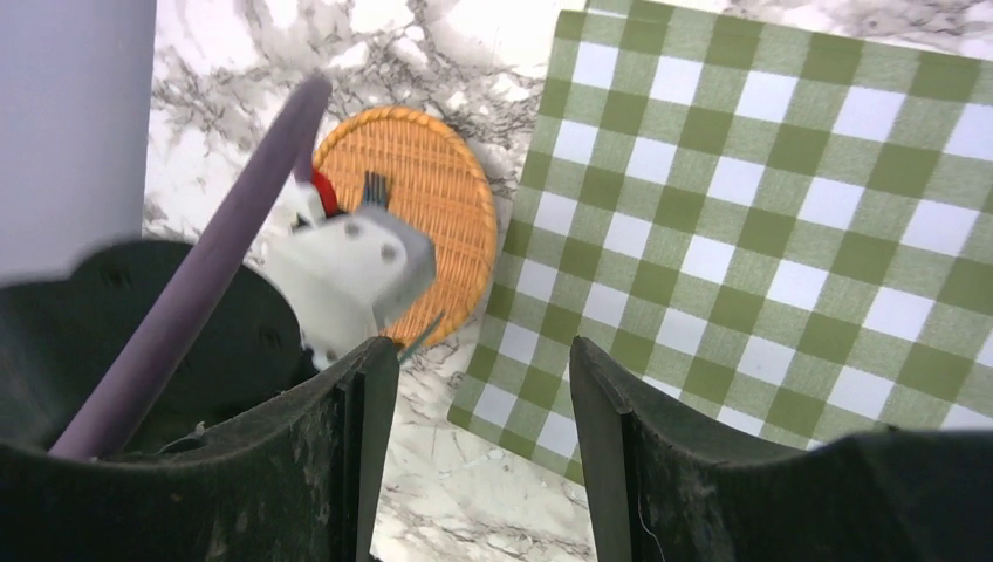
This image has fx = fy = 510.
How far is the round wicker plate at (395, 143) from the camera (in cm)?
36.6
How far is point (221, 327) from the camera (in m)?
0.140
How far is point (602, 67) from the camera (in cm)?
31.5
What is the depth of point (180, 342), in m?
0.110
